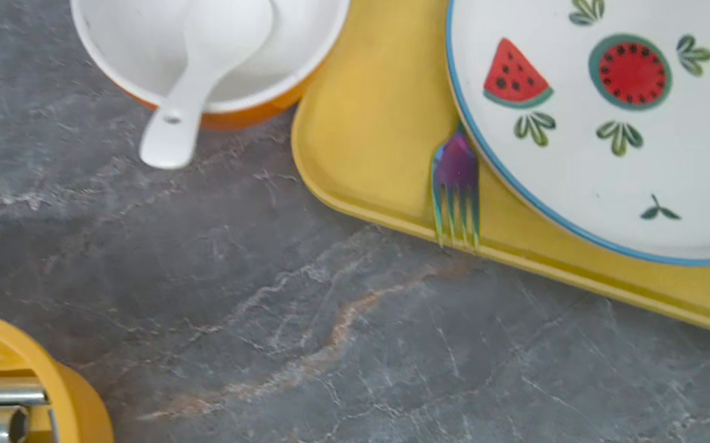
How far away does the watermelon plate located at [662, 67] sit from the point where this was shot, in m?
It's about 0.276 metres away.
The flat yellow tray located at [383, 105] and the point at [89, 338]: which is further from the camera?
It would be the flat yellow tray located at [383, 105].
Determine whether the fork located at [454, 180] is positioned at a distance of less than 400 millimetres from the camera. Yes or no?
yes
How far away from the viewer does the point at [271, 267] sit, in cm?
23.2 centimetres.
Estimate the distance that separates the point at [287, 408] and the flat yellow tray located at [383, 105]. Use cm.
About 15.0 centimetres apart.
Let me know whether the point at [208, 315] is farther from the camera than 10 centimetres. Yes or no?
yes
